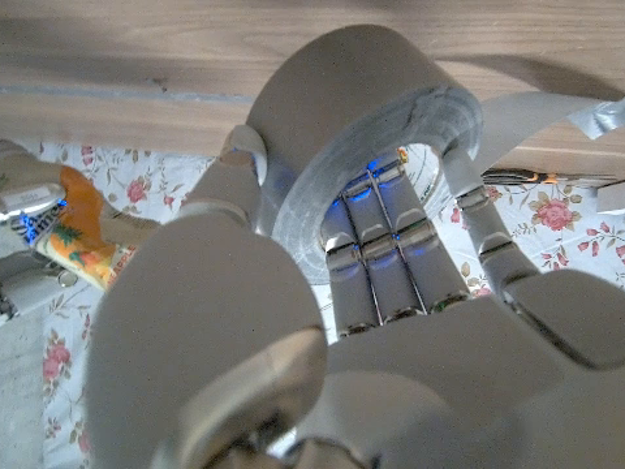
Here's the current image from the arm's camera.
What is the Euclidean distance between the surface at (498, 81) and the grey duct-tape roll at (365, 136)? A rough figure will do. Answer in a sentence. The Euclidean distance from the surface at (498, 81) to the grey duct-tape roll at (365, 136) measures 10 inches.
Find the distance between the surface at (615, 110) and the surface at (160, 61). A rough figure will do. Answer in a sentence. Between the surface at (615, 110) and the surface at (160, 61), the distance is 18 inches.
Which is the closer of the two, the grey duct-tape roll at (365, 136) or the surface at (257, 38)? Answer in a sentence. Comparing how far the grey duct-tape roll at (365, 136) and the surface at (257, 38) are from the camera, the nearer is the grey duct-tape roll at (365, 136).
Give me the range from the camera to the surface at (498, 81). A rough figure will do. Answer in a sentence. The surface at (498, 81) is at a depth of 10 inches.
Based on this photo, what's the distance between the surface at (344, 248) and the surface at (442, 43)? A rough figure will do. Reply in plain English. Straight-line distance, the surface at (344, 248) to the surface at (442, 43): 8 inches.
